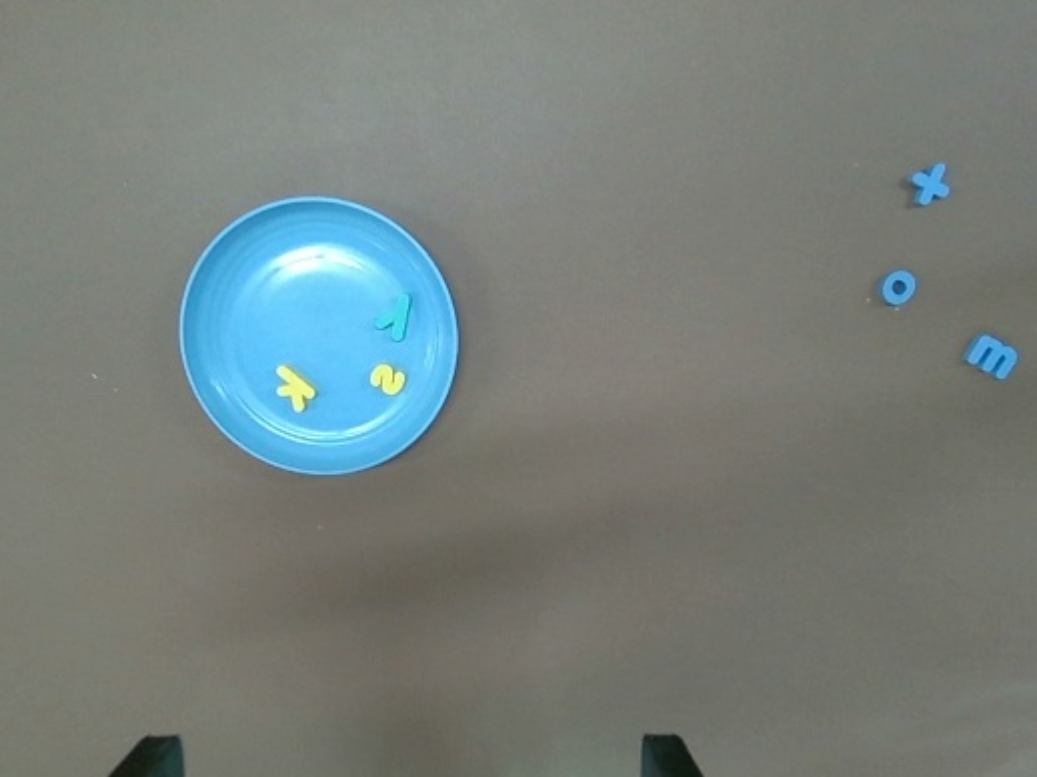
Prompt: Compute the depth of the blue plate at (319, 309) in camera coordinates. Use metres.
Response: Seen from the camera, the blue plate at (319, 309) lies at a depth of 0.563 m.

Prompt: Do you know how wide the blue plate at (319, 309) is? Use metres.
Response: The blue plate at (319, 309) measures 0.196 m across.

